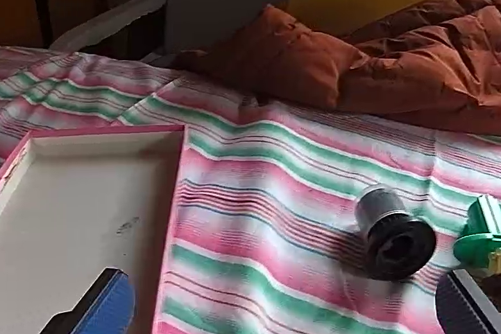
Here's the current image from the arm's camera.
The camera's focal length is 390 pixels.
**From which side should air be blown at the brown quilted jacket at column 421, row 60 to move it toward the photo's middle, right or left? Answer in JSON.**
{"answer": "right"}

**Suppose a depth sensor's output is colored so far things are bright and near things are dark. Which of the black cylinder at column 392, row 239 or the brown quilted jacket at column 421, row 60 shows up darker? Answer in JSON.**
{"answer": "the black cylinder"}

